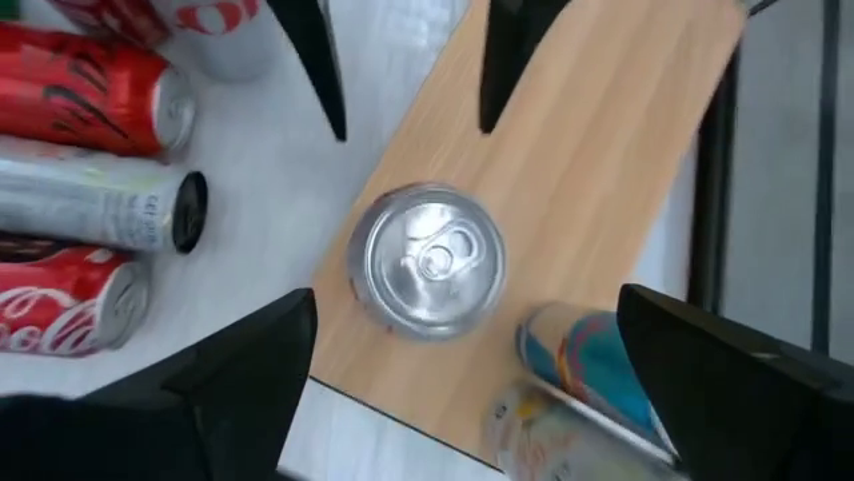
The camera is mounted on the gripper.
- Could a parallel gripper set to 8.9 centimeters close around the silver can? Write 1 for yes and 0 for no.
= 1
- So how far away from us is the silver can in this picture? Measure in centimeters.
= 16.4
